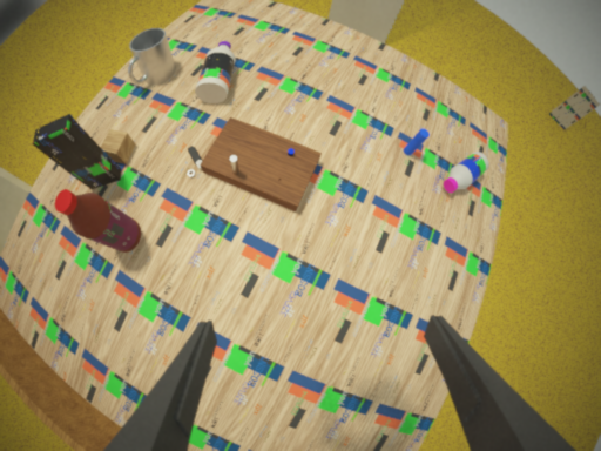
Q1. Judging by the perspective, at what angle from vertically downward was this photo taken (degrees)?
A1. approx. 16 degrees

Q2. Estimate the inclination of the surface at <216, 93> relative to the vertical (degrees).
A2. approx. 0 degrees

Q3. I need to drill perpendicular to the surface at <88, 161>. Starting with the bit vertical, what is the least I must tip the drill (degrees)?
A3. approx. 90 degrees

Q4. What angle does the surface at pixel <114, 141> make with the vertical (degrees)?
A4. approx. 89 degrees

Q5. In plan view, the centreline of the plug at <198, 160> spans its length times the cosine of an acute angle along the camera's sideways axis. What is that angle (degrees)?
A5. approx. 56 degrees

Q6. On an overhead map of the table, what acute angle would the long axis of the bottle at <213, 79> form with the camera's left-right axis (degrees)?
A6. approx. 88 degrees

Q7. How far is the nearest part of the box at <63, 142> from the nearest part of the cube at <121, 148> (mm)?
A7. approx. 10 mm

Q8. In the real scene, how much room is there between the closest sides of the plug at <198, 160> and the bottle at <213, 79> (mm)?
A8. approx. 110 mm

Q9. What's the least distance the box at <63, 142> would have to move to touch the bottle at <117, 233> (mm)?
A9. approx. 80 mm

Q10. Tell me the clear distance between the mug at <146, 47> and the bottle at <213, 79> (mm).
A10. approx. 81 mm

